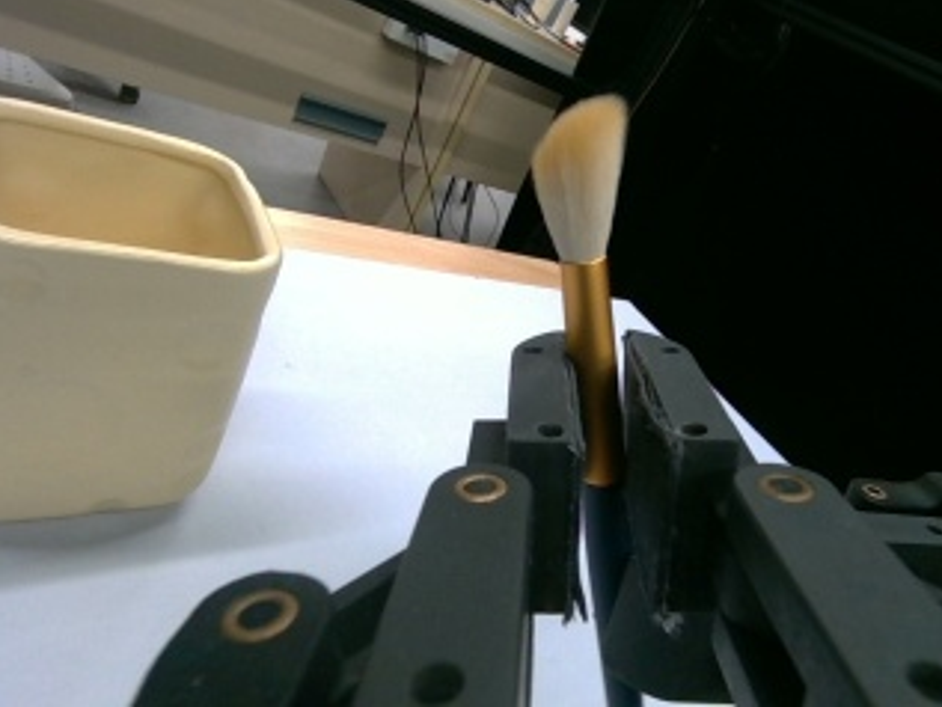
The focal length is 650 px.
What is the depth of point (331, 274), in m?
0.422
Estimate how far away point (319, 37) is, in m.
1.313
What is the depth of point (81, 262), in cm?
15.8
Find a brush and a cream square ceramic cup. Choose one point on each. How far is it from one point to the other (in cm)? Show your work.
Brush: at (577, 152), depth ≈ 9.7 cm
Cream square ceramic cup: at (96, 265), depth ≈ 16.0 cm
Offset across the image ≈ 11.6 cm
Depth offset = 16.0 - 9.7 = 6.3 cm
Straight-line distance = √(offset across the image² + depth offset²) = √(11.6² + 6.3²) = 13.2 cm
